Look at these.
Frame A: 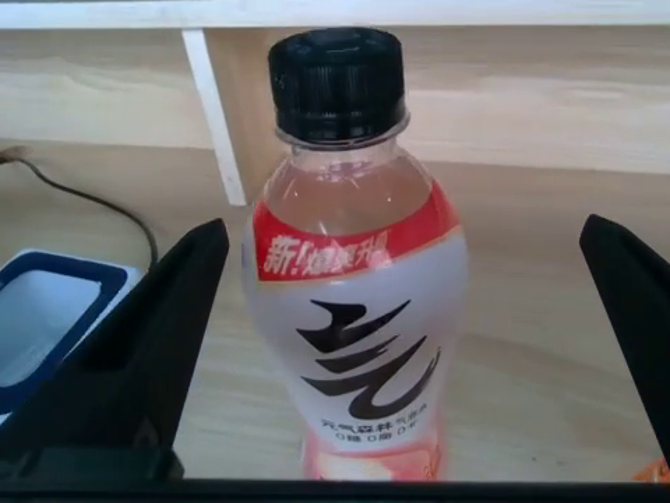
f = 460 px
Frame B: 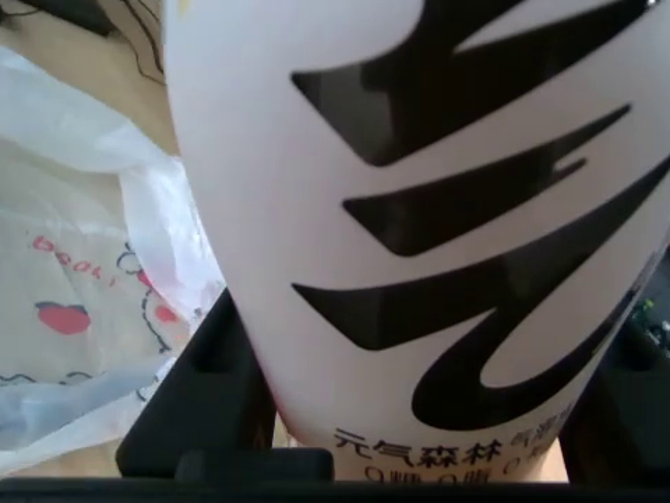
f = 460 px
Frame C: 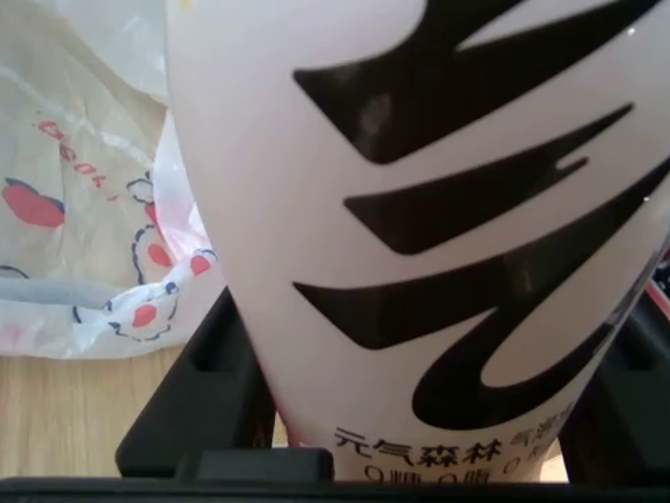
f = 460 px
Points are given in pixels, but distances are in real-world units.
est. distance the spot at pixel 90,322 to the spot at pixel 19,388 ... 3.1 centimeters
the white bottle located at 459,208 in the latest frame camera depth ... 4.7 centimeters
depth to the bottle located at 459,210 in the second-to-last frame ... 4.8 centimeters
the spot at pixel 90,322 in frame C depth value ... 19.1 centimeters
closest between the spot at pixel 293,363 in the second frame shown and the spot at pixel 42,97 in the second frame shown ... the spot at pixel 293,363 in the second frame shown
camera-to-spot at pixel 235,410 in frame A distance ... 25.5 centimeters
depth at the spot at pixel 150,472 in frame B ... 6.8 centimeters
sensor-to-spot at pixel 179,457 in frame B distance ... 6.9 centimeters
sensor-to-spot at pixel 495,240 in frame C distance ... 4.9 centimeters
